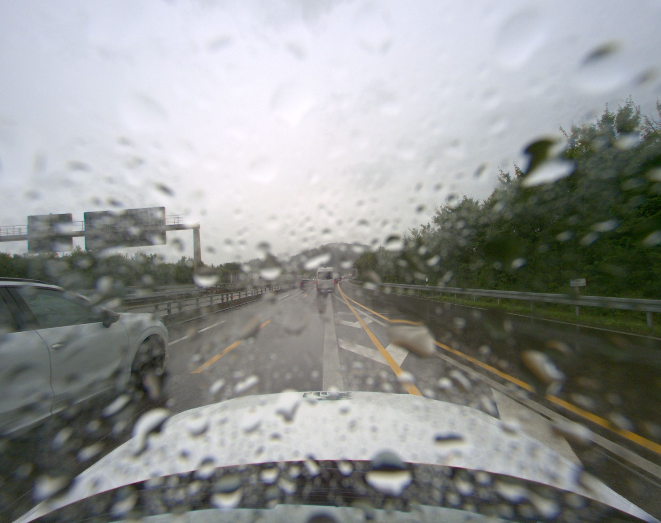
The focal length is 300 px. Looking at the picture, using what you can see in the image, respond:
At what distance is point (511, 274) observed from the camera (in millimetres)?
18371

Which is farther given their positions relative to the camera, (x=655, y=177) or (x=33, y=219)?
(x=33, y=219)

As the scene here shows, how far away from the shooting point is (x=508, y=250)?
17.8 meters

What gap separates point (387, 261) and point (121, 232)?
1508 inches

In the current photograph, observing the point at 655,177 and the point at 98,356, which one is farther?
the point at 655,177

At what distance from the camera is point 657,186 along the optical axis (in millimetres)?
11333

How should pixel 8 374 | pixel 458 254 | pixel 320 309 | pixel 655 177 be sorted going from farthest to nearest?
pixel 320 309
pixel 458 254
pixel 655 177
pixel 8 374

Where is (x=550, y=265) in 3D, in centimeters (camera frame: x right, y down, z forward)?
(1125, 26, 1561)

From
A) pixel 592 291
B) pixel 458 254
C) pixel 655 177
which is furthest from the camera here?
pixel 458 254

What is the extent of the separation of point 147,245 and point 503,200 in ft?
112

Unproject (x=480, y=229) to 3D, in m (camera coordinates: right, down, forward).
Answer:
(10.74, -2.19, 21.90)

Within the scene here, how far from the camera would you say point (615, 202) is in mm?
12909

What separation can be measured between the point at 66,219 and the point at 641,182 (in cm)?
4734

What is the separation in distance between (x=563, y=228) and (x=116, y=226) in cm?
3955

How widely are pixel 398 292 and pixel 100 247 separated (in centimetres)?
3298

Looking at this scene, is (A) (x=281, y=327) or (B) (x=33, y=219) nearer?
(A) (x=281, y=327)

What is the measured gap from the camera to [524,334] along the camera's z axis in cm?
1704

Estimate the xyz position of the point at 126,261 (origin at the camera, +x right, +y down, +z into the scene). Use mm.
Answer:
(-39509, 92, 57393)

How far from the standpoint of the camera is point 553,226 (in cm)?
1464

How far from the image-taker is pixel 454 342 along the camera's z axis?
22.7ft

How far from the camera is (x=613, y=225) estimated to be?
1259cm

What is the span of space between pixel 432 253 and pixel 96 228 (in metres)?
36.3

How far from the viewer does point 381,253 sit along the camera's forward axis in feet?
177
